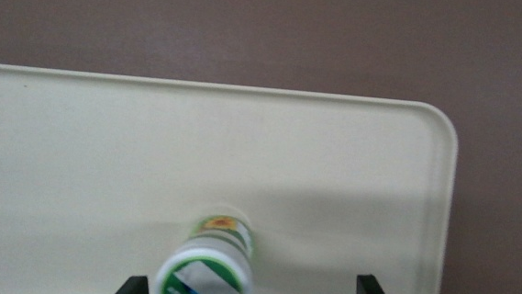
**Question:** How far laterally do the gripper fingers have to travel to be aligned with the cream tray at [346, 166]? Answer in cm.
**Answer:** About 6.4cm right.

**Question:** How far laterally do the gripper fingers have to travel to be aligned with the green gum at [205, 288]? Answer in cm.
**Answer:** About 2.6cm left.

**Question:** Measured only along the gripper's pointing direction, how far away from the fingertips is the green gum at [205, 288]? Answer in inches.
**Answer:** About 0.9in, forward only.

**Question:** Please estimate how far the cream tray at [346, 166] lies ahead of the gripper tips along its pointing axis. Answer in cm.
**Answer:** Estimated 12.8cm.

